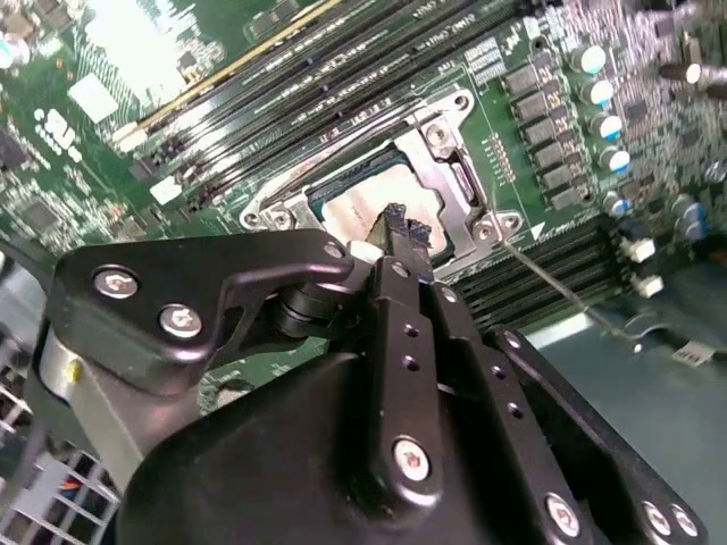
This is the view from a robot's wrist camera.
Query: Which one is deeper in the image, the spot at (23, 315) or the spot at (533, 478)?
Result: I'd go with the spot at (23, 315).
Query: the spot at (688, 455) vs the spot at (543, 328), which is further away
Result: The farther one is the spot at (543, 328).
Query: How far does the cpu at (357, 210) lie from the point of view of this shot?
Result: I'd estimate 18 centimetres.
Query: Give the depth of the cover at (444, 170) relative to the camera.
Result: The depth is 17 centimetres.
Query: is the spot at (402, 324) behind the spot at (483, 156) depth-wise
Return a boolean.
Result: False
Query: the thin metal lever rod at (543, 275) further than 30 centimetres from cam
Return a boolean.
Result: False
